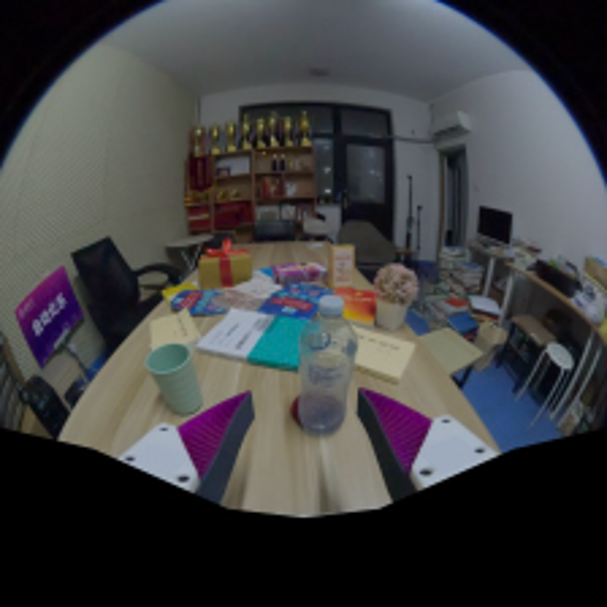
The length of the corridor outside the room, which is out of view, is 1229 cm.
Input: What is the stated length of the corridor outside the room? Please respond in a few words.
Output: 1229 cm
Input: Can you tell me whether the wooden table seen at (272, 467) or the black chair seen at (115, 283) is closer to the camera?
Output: The wooden table.
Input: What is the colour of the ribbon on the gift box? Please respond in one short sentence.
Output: The ribbon on the gift box is red.
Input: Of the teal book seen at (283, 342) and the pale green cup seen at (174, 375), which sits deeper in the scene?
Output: The teal book.
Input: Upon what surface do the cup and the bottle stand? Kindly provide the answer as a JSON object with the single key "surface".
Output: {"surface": "light wooden table"}
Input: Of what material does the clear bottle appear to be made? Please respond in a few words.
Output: Transparent plastic
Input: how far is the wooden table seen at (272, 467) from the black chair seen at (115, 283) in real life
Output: Approximately 1.661 metres.
